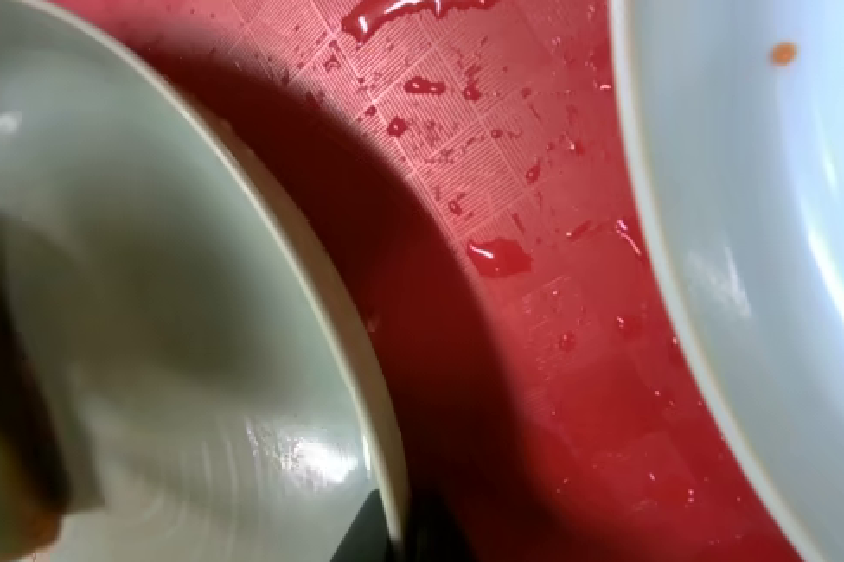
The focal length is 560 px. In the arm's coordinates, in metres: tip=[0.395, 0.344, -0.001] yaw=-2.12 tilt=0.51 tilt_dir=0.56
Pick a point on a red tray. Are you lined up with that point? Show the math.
Red tray: at (514, 312)
Going straight down, the gripper lands at: (405, 512)
Gap right in the image ≈ 0.017 m
Gap up in the image ≈ 0.036 m
Image right, in the arm's axes = (cos(yaw), sin(yaw)) = (cos(-2.12), sin(-2.12)) = (-0.522, -0.853)
Image up, in the arm's axes = (-sin(yaw), cos(yaw)) = (0.853, -0.522)
Move = gap right · image right + gap up · image up = 0.017 · (-0.522, -0.853) + 0.036 · (0.853, -0.522) = (0.022, -0.033) m
New position = tip + move = (0.395, 0.344) + (0.022, -0.033) = (0.417, 0.311) m
Length of the move = √(0.022² + (-0.033)²) = 0.040 m
Lined up (within 0.02 m)? 0.040 ≥ 0.02, so no
